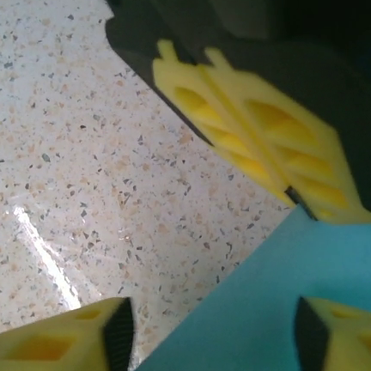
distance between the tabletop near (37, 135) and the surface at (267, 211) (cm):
10.3
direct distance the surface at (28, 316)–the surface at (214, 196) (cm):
8.8
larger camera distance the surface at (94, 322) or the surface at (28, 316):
surface at (28, 316)
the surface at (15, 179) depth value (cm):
14.6
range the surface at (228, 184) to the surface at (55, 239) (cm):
7.4
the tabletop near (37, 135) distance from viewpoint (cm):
14.9
